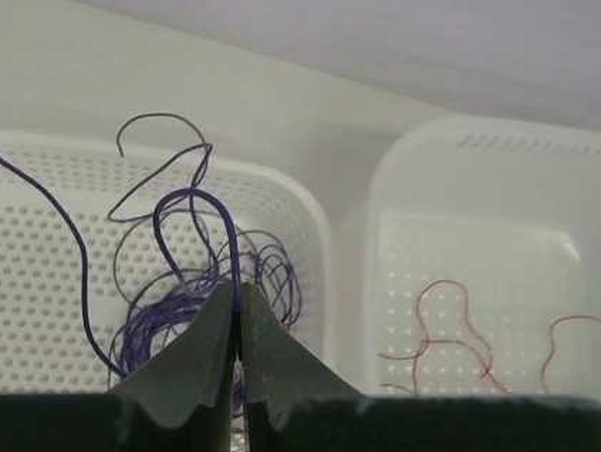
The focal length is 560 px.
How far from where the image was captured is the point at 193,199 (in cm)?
49.4

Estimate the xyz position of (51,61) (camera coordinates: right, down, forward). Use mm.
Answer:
(-236, -155, 503)

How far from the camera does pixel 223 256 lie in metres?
0.501

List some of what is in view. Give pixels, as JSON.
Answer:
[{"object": "purple cable", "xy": [233, 245]}]

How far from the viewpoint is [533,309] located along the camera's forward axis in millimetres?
595

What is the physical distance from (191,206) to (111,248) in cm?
7.9

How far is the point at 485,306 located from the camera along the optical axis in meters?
0.578

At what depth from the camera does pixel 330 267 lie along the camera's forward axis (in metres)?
0.447

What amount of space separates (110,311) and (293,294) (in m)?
0.159

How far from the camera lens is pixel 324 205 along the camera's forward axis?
0.548m

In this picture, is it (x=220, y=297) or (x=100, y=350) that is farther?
(x=100, y=350)

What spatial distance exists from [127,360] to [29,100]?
0.254 m

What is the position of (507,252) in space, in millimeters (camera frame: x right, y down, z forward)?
(211, 28, 599)

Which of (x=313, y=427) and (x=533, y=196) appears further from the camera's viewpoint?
(x=533, y=196)

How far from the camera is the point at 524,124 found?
45.8 cm

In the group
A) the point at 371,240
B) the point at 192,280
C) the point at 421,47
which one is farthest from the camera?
the point at 421,47

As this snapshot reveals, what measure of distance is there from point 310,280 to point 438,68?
25.3 centimetres

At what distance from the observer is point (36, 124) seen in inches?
19.10
